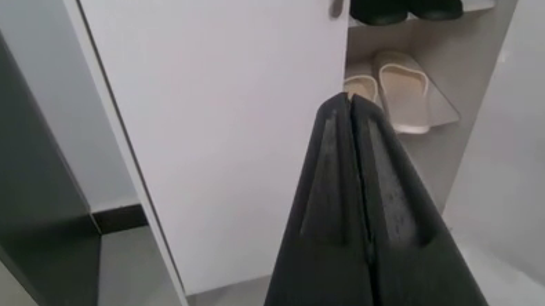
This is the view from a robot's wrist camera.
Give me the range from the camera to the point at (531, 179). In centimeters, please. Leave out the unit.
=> 67.5
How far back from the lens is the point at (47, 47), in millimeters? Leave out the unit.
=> 712
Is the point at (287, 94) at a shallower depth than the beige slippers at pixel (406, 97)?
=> Yep
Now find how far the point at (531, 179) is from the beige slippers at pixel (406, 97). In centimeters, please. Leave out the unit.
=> 23.0
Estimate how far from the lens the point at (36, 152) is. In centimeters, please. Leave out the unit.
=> 74.3
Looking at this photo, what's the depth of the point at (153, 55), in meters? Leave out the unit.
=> 0.428
